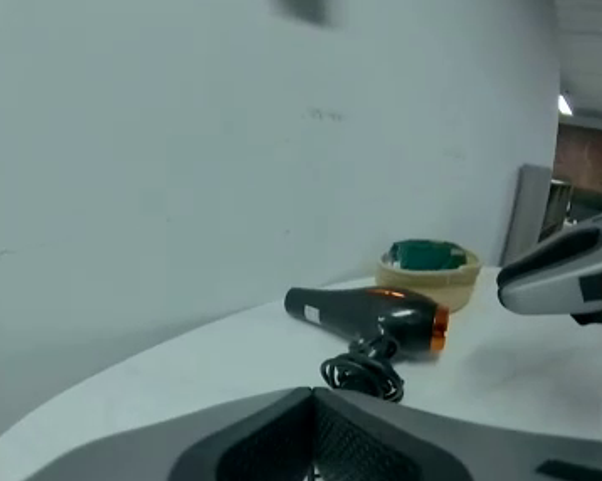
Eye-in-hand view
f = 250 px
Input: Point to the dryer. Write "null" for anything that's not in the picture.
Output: (367, 313)
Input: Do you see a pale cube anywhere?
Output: No.
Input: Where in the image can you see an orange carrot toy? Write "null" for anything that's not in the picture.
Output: null
